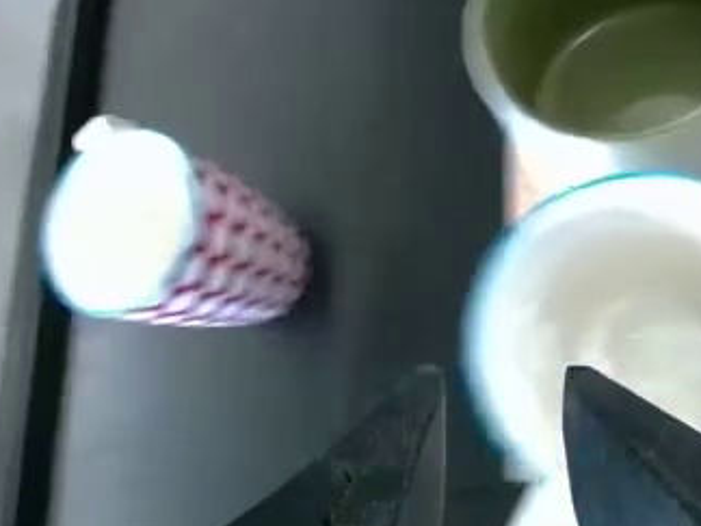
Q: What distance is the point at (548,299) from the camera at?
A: About 19.5 cm.
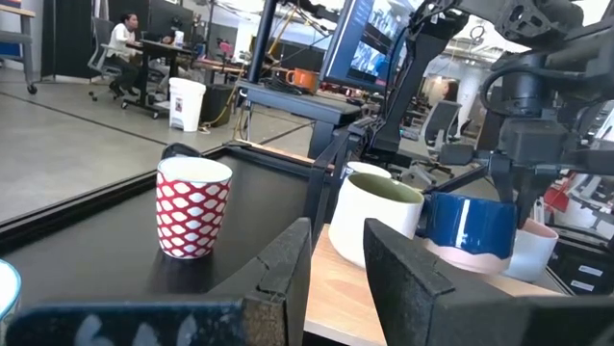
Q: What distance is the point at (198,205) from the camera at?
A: About 35.5 cm.
